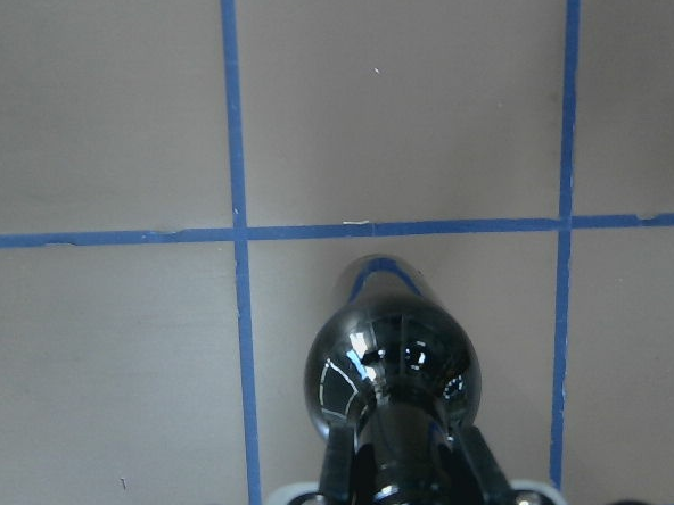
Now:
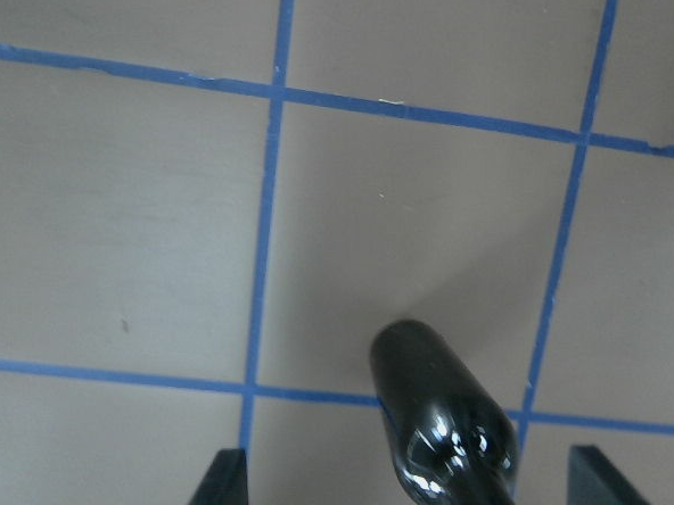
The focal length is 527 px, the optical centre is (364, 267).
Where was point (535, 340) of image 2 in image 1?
[553, 439]
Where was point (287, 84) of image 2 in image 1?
[248, 224]
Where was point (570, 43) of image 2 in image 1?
[532, 131]
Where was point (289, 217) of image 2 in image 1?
[272, 353]
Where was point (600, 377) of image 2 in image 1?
[633, 467]
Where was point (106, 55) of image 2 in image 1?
[68, 226]
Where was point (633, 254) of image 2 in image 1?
[643, 333]
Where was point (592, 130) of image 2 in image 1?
[573, 213]
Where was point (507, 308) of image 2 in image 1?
[516, 410]
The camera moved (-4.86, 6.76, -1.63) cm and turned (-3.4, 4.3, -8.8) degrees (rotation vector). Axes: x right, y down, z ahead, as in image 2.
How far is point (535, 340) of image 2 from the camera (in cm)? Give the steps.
In image 1: (553, 439)
Lens distortion: small
With the camera's turn undone = (553, 439) rotated by (3.4, -4.3, 8.8) degrees = (482, 425)
Shift in y = 425 − 340 = 85 px
Pixels from centre = 425 − 267 = 158 px
Depth = (focal length × move down − pixels from centre × move ahead) / shift = (527 × 6.76 − 158 × (-1.63)) / 85 = (3562.52 − (-257.54)) / 85 = 3820.06 / 85 = 44.9 cm
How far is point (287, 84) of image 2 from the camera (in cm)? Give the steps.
In image 1: (248, 224)
Lens distortion: small
With the camera's turn undone = (248, 224) rotated by (3.4, -4.3, 8.8) degrees = (216, 170)
Shift in y = 170 − 84 = 86 px
Pixels from centre = 170 − 267 = -97 px
Depth = (focal length × move down − pixels from centre × move ahead) / shift = (527 × 6.76 − (-97) × (-1.63)) / 86 = (3562.52 − 158.11) / 86 = 3404.41 / 86 = 39.6 cm
